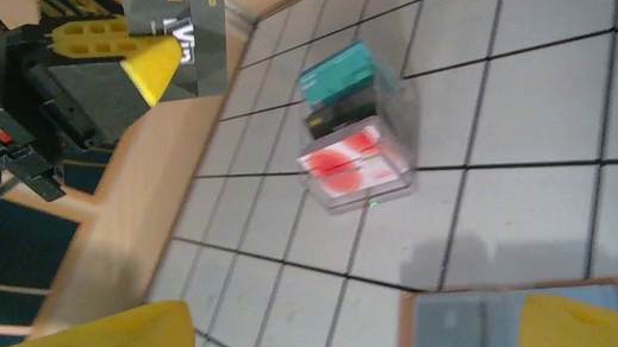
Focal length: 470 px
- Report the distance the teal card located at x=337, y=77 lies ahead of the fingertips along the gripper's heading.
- 35.1 cm
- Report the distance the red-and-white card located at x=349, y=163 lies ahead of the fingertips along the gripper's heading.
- 30.0 cm
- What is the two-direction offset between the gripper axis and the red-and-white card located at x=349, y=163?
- 0.3 cm right and 12.5 cm down
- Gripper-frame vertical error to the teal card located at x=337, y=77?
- 6.2 cm down
